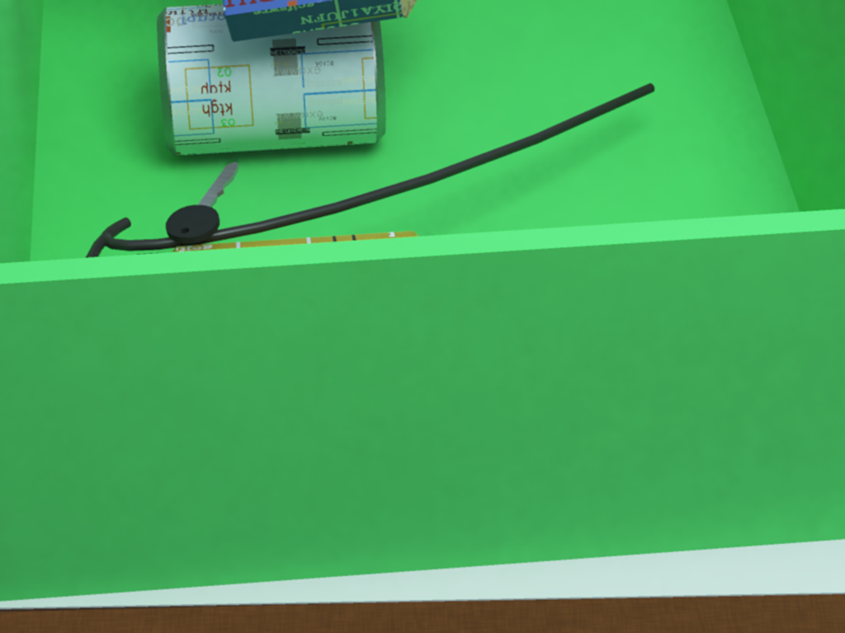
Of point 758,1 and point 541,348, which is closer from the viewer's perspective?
point 541,348

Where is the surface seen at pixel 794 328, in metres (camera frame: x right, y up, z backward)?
(0.144, -0.005, -0.917)

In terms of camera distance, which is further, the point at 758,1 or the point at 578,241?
the point at 758,1

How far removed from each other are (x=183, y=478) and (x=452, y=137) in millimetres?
333

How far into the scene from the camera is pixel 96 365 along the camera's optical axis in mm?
896

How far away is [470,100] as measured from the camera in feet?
4.052

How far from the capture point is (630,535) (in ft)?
3.231

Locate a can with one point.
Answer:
(266, 85)

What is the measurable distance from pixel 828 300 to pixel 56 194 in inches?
17.15

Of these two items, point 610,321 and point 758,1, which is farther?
point 758,1

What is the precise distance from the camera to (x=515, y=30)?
4.212ft

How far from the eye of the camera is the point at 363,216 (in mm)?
1162

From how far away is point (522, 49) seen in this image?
127.0 centimetres

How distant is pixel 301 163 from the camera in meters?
1.195

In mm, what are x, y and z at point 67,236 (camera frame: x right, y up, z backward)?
(-173, 39, -1152)

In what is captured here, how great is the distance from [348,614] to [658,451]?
3.001ft

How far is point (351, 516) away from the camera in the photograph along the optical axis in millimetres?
962

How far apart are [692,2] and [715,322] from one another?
43.1 centimetres
